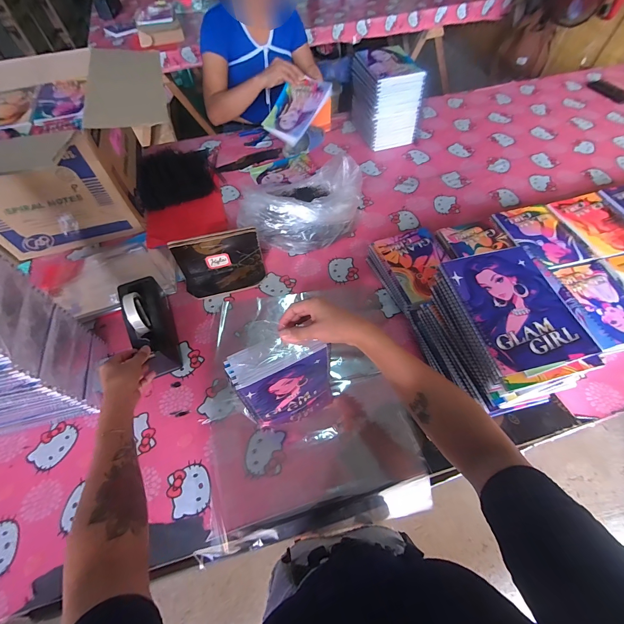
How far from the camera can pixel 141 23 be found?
1.67m

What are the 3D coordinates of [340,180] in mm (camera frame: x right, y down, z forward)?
(75, -343, 814)

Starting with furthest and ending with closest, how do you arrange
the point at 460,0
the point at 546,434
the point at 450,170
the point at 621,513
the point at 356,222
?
the point at 460,0 > the point at 621,513 > the point at 450,170 > the point at 356,222 > the point at 546,434

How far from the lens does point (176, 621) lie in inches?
44.46

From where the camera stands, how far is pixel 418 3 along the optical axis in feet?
6.35

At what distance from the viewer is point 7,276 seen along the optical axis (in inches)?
19.02

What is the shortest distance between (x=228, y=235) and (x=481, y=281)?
533 millimetres

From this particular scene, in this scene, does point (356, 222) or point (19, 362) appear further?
point (356, 222)

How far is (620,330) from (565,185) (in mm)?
550

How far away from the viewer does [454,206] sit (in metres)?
0.93

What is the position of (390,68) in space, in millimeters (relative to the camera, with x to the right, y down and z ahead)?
(238, -736, 945)

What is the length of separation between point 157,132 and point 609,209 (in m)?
2.44

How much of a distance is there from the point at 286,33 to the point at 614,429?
7.415ft

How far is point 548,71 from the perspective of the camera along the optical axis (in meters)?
1.92

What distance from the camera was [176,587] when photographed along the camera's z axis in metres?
1.18

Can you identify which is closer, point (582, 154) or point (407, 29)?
point (582, 154)

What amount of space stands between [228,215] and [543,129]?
116.6 cm

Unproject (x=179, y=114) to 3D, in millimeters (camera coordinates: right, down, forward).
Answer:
(-936, -1394, 2210)

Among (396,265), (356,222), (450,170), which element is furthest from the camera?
(450,170)

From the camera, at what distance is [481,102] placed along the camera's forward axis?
4.167 ft

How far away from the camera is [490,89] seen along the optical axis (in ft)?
4.29

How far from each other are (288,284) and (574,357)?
568mm

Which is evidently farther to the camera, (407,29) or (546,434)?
(407,29)
